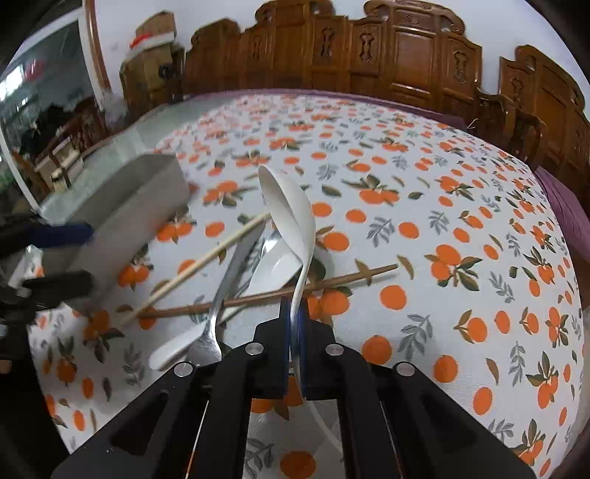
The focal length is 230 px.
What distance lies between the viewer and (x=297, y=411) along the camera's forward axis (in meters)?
0.111

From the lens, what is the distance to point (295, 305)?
0.115m

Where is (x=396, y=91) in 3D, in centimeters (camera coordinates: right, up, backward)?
(50.6, 77.3, -83.4)

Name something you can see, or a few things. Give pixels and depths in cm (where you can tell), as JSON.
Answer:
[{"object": "desk", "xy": [461, 228], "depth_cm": 18.9}, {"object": "white spoon", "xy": [288, 206]}]

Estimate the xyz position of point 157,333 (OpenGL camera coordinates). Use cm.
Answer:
(-10.8, -6.7, -14.7)

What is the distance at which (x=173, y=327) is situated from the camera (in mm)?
151

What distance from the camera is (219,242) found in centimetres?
20.2

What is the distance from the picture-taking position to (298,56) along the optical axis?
3.143 ft

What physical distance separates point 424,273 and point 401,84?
3.678 ft

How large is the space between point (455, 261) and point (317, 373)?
0.171 metres

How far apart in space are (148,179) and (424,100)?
1.159 metres

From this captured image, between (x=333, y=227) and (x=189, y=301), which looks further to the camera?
(x=333, y=227)

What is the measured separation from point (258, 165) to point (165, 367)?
256 millimetres

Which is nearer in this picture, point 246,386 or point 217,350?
point 246,386

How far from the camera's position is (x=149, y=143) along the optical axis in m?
0.457

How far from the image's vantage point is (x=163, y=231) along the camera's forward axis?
220 mm

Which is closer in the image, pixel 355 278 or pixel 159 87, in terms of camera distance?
pixel 355 278

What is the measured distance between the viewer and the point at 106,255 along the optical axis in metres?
0.165
